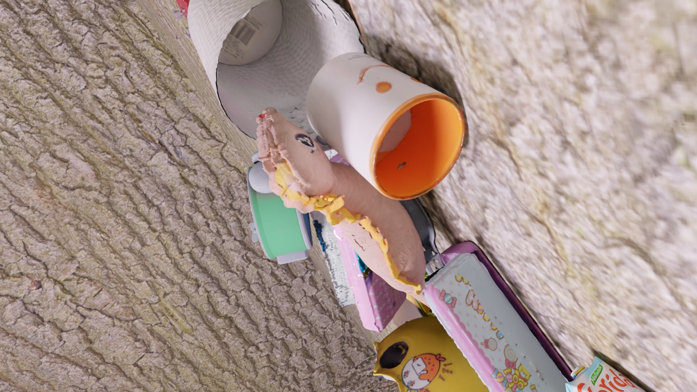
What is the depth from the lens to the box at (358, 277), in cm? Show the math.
Opposite edges: (310, 213), (403, 304)
True size across the line of sight ~ 16.4 cm
Apparent size = sqrt((403 - 310)**2 + (304 - 213)**2) = 130 px
Focal length ~ 500 px
Depth = focal length * true size / apparent size = 500 * 16.4 / 130 = 63.1 cm
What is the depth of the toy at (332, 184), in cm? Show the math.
Opposite edges: (263, 110), (427, 304)
True size across the line of sight ~ 22.8 cm
Apparent size = sqrt((427 - 263)**2 + (304 - 110)**2) = 254 px
Depth = focal length * true size / apparent size = 500 * 22.8 / 254 = 44.9 cm
